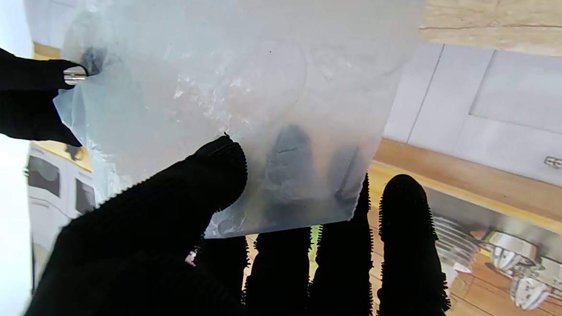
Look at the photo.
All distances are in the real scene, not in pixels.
The distance from the point at (390, 136) to the point at (73, 87) is 34.4 cm.
Along the camera's viewing axis, the point at (53, 148) is 85.6 cm out.
The point at (89, 180) and the point at (7, 306) are 80.4 cm apart.
The point at (89, 180) lies at roughly 79.9 cm from the camera.
From the lens, the point at (7, 306) is about 102.0 cm away.
The distance from the camera to the point at (390, 136) comes out to 34.7 cm.
